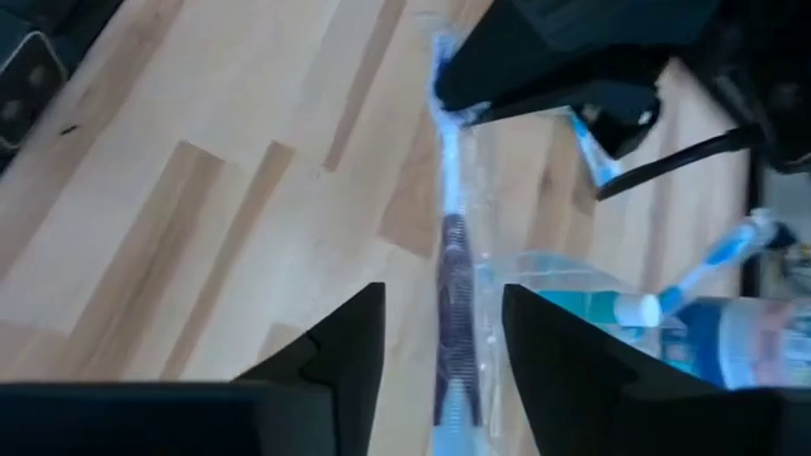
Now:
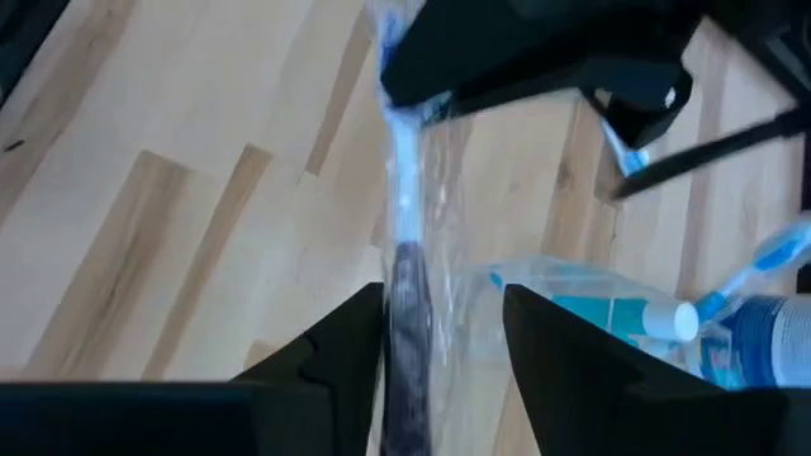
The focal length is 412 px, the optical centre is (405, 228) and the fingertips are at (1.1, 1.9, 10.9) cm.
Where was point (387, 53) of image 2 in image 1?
[441, 67]
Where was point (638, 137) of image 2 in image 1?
[618, 149]
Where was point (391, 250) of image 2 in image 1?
[439, 221]
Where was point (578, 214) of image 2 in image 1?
[559, 217]
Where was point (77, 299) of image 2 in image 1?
[118, 275]
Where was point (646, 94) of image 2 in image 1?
[629, 112]
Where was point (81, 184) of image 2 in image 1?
[126, 168]
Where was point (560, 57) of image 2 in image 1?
[565, 80]
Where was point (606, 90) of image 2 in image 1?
[593, 109]
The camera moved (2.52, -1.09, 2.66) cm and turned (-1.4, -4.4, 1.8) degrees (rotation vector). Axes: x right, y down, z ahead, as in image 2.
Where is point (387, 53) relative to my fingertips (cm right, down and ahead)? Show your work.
In image 1: (441, 67)
Lens distortion: small
Corrected for the turn = (441, 67) rotated by (1.4, 4.4, -1.8) degrees = (468, 52)
Disparity in x = 468 − 387 = 81 px
Pixels from centre = 468 − 405 = 63 px
Depth = (focal length × move right − pixels from centre × move ahead) ÷ disparity = (412 × 2.52 − 63 × 2.66) ÷ 81 = (1038.24 − 167.58) ÷ 81 = 870.66 ÷ 81 = 10.7 cm
Right of the camera = (x − centre x) × depth ÷ focal length = (387 − 405) × 10.7 ÷ 412 = -0.5 cm
Down from the camera = (y − centre y) × depth ÷ focal length = (53 − 228) × 10.7 ÷ 412 = -4.5 cm
From the fingertips = (right, down, depth) − fingertips = (-0.5, -4.5, 10.7) − (1.1, 1.9, 10.9) = (-1.6, -6.4, -0.2) cm
Between the fingers? no
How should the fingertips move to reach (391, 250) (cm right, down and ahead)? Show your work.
In image 1: (439, 221)
Lens distortion: small
Corrected for the turn = (439, 221) rotated by (1.4, 4.4, -1.8) degrees = (471, 209)
Disparity in x = 471 − 391 = 80 px
Pixels from centre = 471 − 405 = 66 px
Depth = (focal length × move right − pixels from centre × move ahead) ÷ disparity = (412 × 2.52 − 66 × 2.66) ÷ 80 = (1038.24 − 175.56) ÷ 80 = 862.68 ÷ 80 = 10.8 cm
Right of the camera = (x − centre x) × depth ÷ focal length = (391 − 405) × 10.8 ÷ 412 = -0.4 cm
Down from the camera = (y − centre y) × depth ÷ focal length = (250 − 228) × 10.8 ÷ 412 = 0.6 cm
From the fingertips = (right, down, depth) − fingertips = (-0.4, 0.6, 10.8) − (1.1, 1.9, 10.9) = (-1.5, -1.3, -0.1) cm
Between the fingers? maybe
